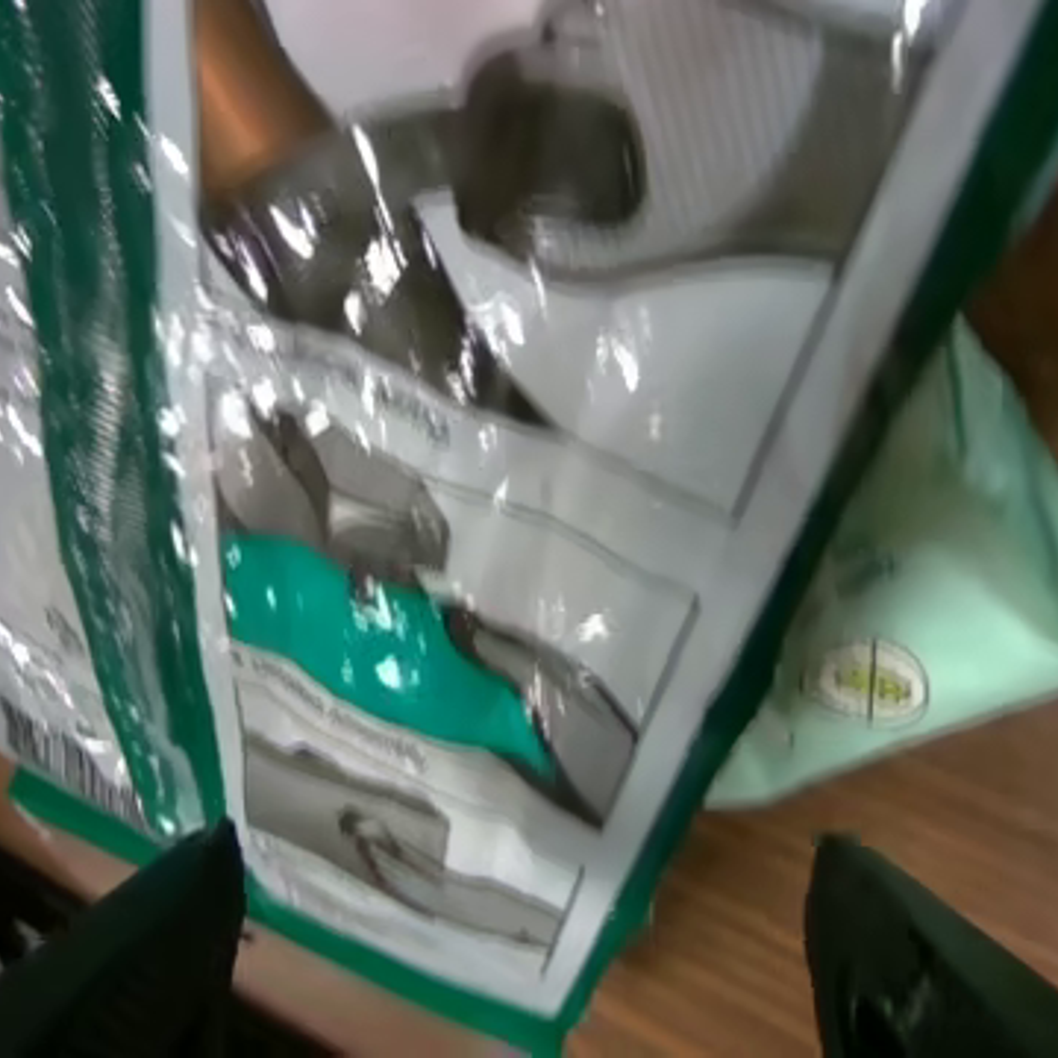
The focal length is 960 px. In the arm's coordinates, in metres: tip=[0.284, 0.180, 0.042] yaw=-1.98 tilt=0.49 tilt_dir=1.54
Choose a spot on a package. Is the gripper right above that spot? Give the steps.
Package: at (448, 592)
Going straight down, the gripper lands at: (570, 792)
Offset right in the picture ≈ -0.013 m
Offset up in the picture ≈ 0.025 m
Picture right, in the arm's axes = (cos(yaw), sin(yaw)) = (cos(-1.98), sin(-1.98)) = (-0.398, -0.917)
Picture up, in the arm's axes = (-sin(yaw), cos(yaw)) = (0.917, -0.398)
Move = offset right × picture right + offset up × picture up = -0.013 × (-0.398, -0.917) + 0.025 × (0.917, -0.398) = (0.028, 0.002) m
Goal = tip + move = (0.284, 0.180) + (0.028, 0.002) = (0.312, 0.182) m
Length of the move = √(0.028² + 0.002²) = 0.028 m
Lined up (within 0.02 m)? 0.028 ≥ 0.02, so no
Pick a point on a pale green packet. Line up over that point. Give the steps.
Pale green packet: at (974, 621)
Going straight down, the gripper lands at: (570, 792)
Offset right in the picture ≈ 0.033 m
Offset up in the picture ≈ 0.026 m
Picture right, in the arm's axes = (cos(yaw), sin(yaw)) = (cos(-1.98), sin(-1.98)) = (-0.398, -0.917)
Picture up, in the arm's axes = (-sin(yaw), cos(yaw)) = (0.917, -0.398)
Move = offset right × picture right + offset up × picture up = 0.033 × (-0.398, -0.917) + 0.026 × (0.917, -0.398) = (0.011, -0.041) m
Goal = tip + move = (0.284, 0.180) + (0.011, -0.041) = (0.295, 0.139) m
Length of the move = √(0.011² + (-0.041)²) = 0.042 m
Already lined up (within 0.02 m)? 0.042 ≥ 0.02, so no
